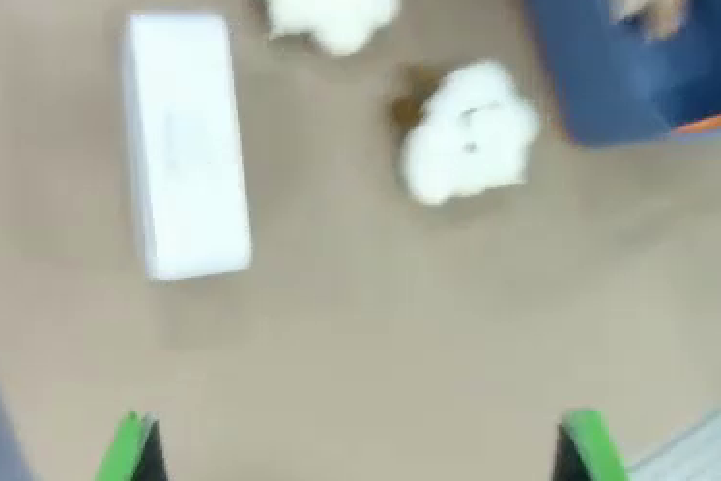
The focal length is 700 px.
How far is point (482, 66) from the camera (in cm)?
44.7
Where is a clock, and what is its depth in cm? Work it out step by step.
Location: (186, 143)
Opposite edges: (168, 12), (198, 277)
Span in pixels = sqrt((198 - 168)^2 + (277 - 12)^2) = 267 px
Physical span: about 13.4 cm
Depth = focal length * physical span / span in pixels = 700 * 13.4 / 267 = 35.1 cm
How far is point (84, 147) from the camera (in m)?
0.385
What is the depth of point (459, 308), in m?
0.460
